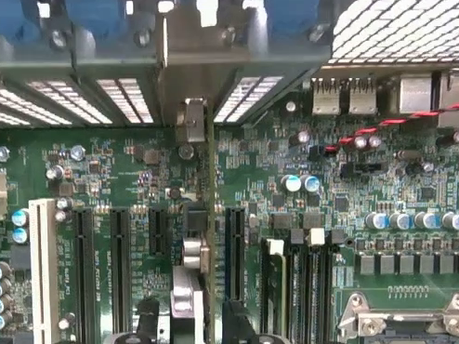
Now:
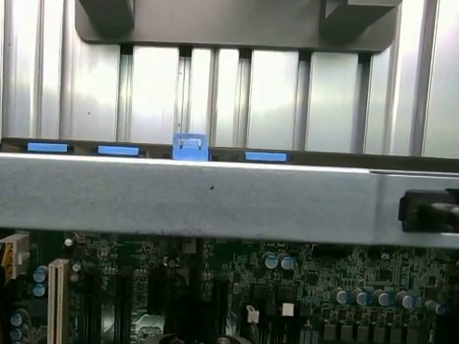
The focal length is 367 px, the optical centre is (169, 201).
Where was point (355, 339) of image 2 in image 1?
[398, 272]
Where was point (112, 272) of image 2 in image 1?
[106, 211]
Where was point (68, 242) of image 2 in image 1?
[50, 173]
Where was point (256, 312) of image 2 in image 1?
[280, 242]
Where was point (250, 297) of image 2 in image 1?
[270, 229]
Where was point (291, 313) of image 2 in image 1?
[321, 240]
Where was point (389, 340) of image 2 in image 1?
[439, 270]
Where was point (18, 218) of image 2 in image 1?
moved
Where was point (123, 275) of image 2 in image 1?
[117, 210]
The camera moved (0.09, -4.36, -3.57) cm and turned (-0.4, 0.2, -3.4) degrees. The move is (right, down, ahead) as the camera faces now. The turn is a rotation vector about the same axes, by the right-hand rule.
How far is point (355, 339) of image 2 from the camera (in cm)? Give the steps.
Match in image 1: (398, 272)
Lens distortion: small
With the camera's turn undone = (398, 272) rotated by (0.4, -0.2, 3.4) degrees = (391, 283)
Shift in y = 283 − 339 = -56 px
Pixels from centre = 283 − 201 = 82 px
Depth = (focal length × move down − pixels from centre × move ahead) / shift = (367 × (-4.36) − 82 × (-3.57)) / (-56) = (-1600.12 − (-292.74)) / (-56) = -1307.38 / (-56) = 23.3 cm
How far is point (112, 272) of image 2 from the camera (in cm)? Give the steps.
Match in image 1: (106, 211)
Lens distortion: small
With the camera's turn undone = (106, 211) rotated by (0.4, -0.2, 3.4) degrees = (104, 205)
Shift in y = 205 − 272 = -67 px
Pixels from centre = 205 − 201 = 4 px
Depth = (focal length × move down − pixels from centre × move ahead) / shift = (367 × (-4.36) − 4 × (-3.57)) / (-67) = (-1600.12 − (-14.28)) / (-67) = -1585.84 / (-67) = 23.7 cm
